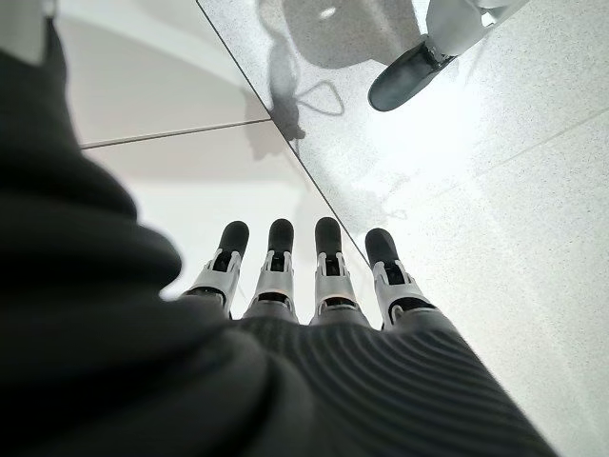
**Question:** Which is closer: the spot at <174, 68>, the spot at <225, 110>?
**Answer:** The spot at <174, 68>.

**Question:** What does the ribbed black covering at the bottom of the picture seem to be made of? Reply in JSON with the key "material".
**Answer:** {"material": "rubber"}

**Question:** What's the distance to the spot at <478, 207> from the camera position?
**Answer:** 52.3 centimeters.

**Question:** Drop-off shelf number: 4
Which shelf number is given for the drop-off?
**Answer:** The drop-off shelf number is 4.

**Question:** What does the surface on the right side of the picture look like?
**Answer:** It is a pale grey, finely speckled surface with a bright patch of reflected light.

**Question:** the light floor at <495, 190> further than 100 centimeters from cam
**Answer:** No.

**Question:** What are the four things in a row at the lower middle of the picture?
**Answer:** They are robotic fingers with black tips.

